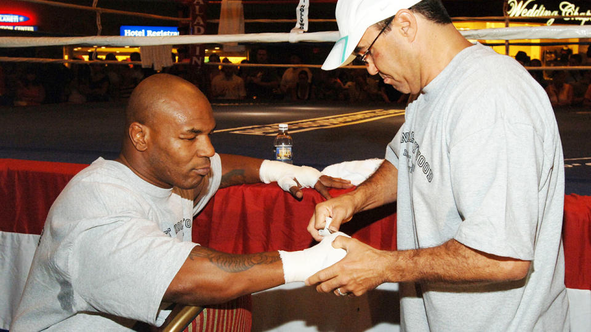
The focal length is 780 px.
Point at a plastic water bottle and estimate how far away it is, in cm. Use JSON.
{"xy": [284, 145], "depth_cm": 256.0}
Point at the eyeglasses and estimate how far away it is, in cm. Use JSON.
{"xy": [367, 51], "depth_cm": 159.2}
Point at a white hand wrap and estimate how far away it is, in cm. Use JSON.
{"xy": [311, 259], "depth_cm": 158.7}
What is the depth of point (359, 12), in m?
1.538
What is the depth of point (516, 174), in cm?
134.4
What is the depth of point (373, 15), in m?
1.513
